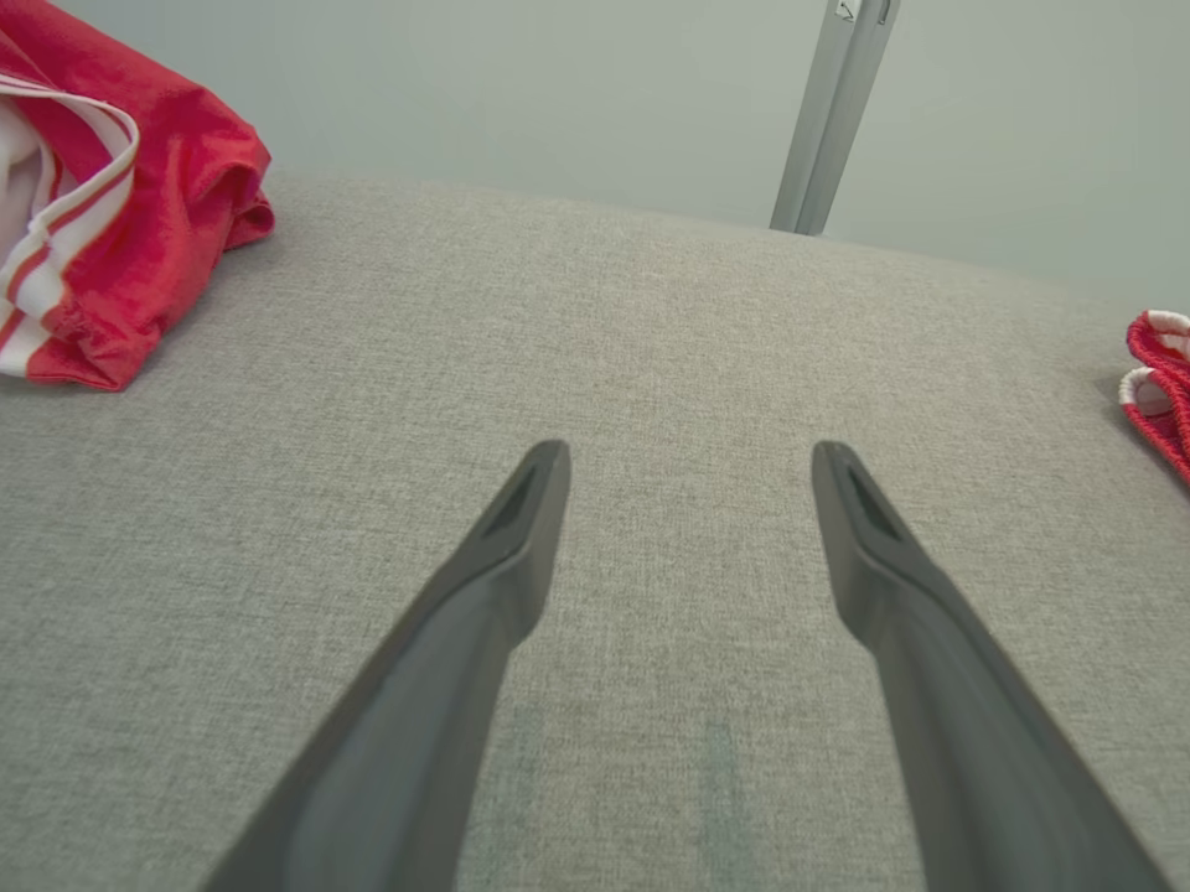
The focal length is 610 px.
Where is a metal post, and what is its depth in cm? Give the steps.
Position in the image: (832, 110)
Endpoints: (800, 105), (860, 121)
Span in the image = √((860 - 800)² + (121 - 105)²) = 62 px
Real span ≈ 7.1 cm
Depth = focal length × real span / span in the image = 610 × 7.1 / 62 = 69.9 cm
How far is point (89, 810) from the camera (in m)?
0.12
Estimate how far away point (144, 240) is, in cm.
21.8
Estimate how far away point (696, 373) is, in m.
0.25
